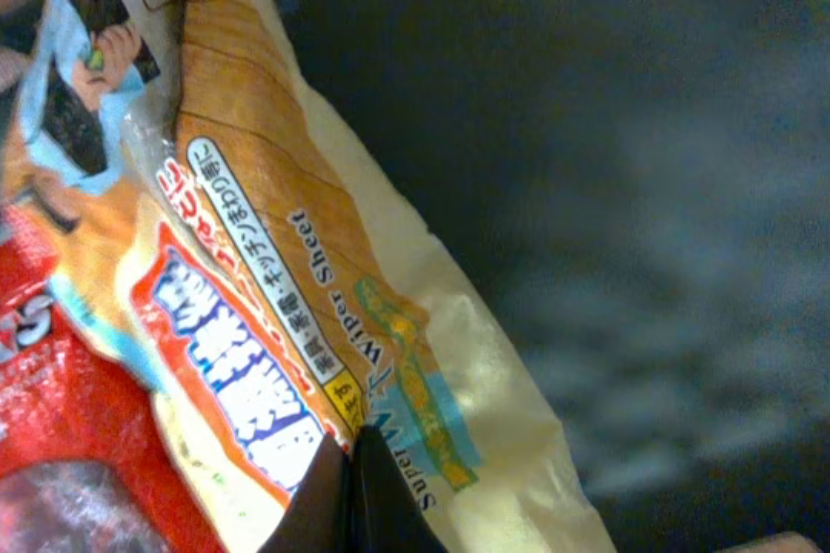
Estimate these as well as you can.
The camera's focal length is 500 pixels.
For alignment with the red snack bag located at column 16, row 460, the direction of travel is left.
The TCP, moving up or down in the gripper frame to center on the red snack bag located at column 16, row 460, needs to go 5 cm down.
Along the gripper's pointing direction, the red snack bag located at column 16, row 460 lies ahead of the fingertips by 5 cm.
